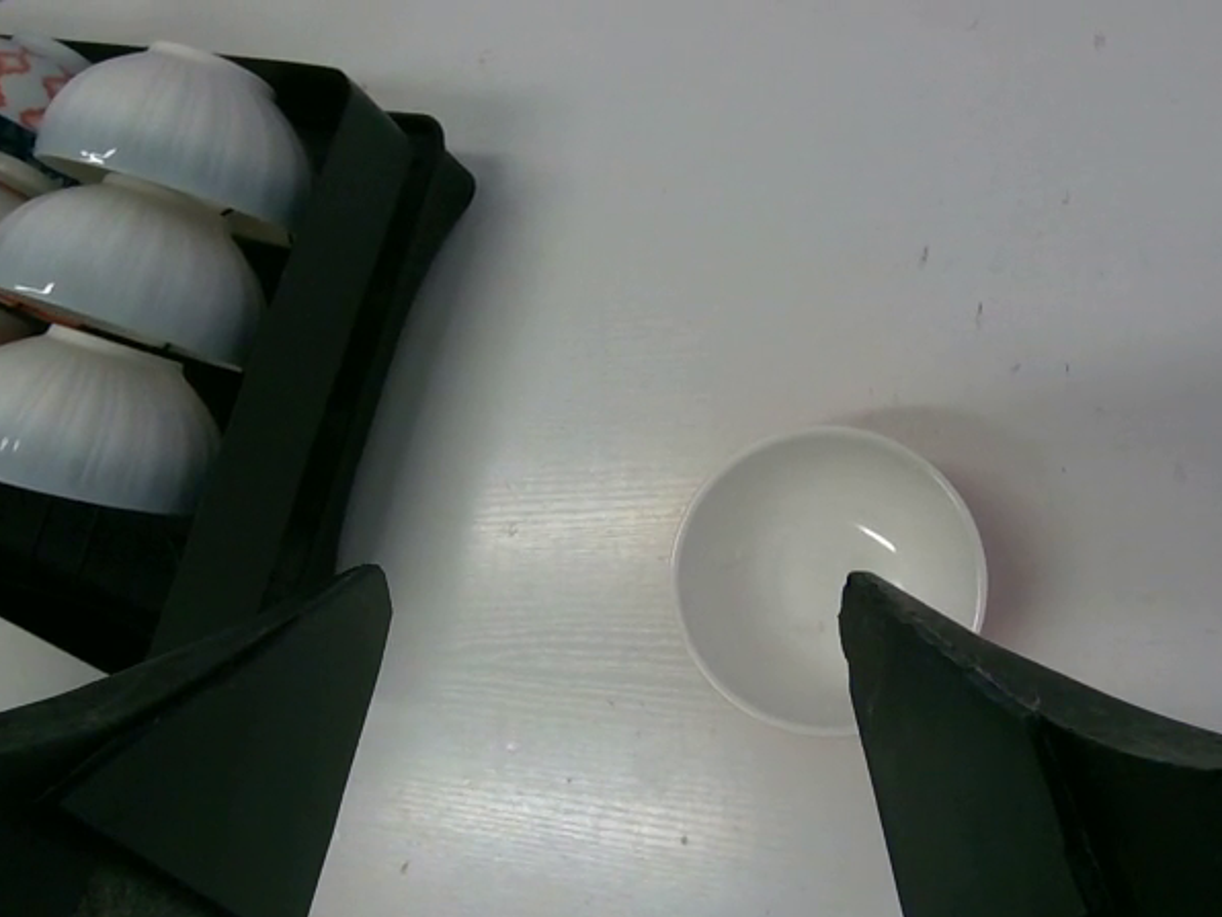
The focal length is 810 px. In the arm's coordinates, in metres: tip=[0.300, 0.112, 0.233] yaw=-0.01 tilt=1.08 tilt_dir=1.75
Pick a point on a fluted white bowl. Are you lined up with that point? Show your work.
Fluted white bowl: pixel (76, 415)
Going straight down, the gripper lands at: (798, 614)
Gap right in the picture: about -0.264 m
Gap up in the picture: about 0.076 m
Picture right, in the arm's axes = (cos(yaw), sin(yaw)) = (cos(-0.01), sin(-0.01)) = (1.000, -0.010)
Picture up, in the arm's axes = (-sin(yaw), cos(yaw)) = (0.010, 1.000)
Move = gap right * picture right + gap up * picture up = -0.264 * (1.000, -0.010) + 0.076 * (0.010, 1.000) = (-0.263, 0.079) m
New position = tip + move = (0.300, 0.112) + (-0.263, 0.079) = (0.037, 0.191) m
Distance to move = sqrt((-0.263)^2 + 0.079^2) = 0.275 m
Lined up (within 0.02 m)? 0.275 >= 0.02, so no
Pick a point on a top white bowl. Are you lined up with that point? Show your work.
Top white bowl: pixel (177, 117)
Going straight down, the gripper lands at: (798, 614)
Gap right in the picture: about -0.225 m
Gap up in the picture: about 0.199 m
Picture right, in the arm's axes = (cos(yaw), sin(yaw)) = (cos(-0.01), sin(-0.01)) = (1.000, -0.010)
Picture up, in the arm's axes = (-sin(yaw), cos(yaw)) = (0.010, 1.000)
Move = gap right * picture right + gap up * picture up = -0.225 * (1.000, -0.010) + 0.199 * (0.010, 1.000) = (-0.223, 0.201) m
New position = tip + move = (0.300, 0.112) + (-0.223, 0.201) = (0.077, 0.313) m
Distance to move = sqrt((-0.223)^2 + 0.201^2) = 0.300 m
Lined up (within 0.02 m)? 0.300 >= 0.02, so no
